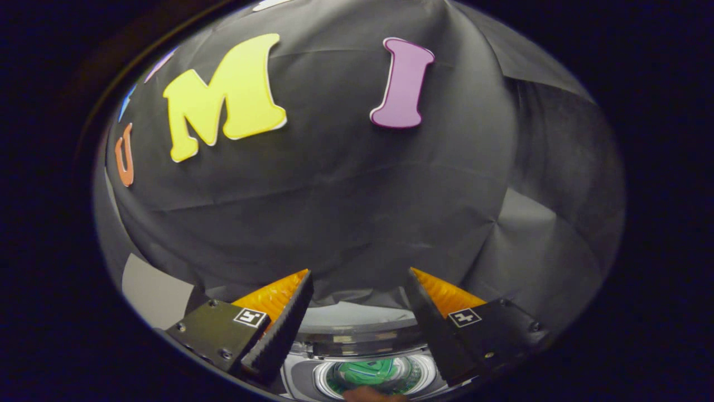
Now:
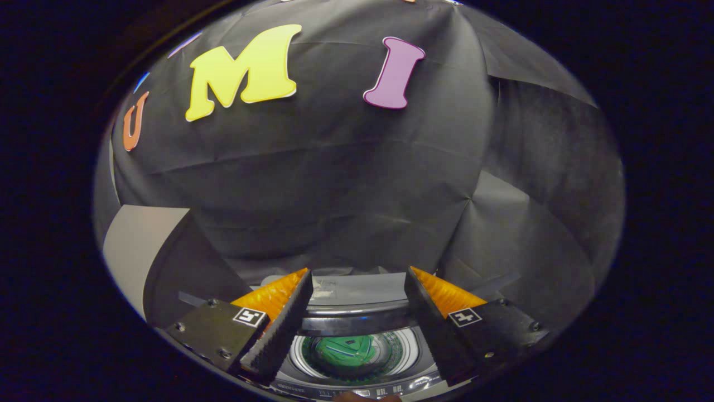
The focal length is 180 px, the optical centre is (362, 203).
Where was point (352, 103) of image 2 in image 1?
[357, 127]
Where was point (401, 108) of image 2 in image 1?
[415, 125]
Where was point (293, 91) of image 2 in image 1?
[283, 121]
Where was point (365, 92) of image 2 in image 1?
[371, 112]
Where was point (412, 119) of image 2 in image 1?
[428, 137]
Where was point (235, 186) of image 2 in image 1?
[241, 226]
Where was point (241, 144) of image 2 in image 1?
[238, 184]
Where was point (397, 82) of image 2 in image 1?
[408, 94]
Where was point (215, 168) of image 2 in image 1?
[216, 209]
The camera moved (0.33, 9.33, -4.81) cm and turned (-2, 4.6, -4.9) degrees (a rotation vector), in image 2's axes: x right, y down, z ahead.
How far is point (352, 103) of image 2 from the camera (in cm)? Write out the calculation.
Same point in image 1: (357, 127)
Lens distortion: too large to triangulate
Estimated depth ≈ 39.7 cm
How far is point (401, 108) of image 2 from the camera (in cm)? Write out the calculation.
Same point in image 1: (415, 125)
Lens distortion: too large to triangulate
Estimated depth ≈ 43.7 cm
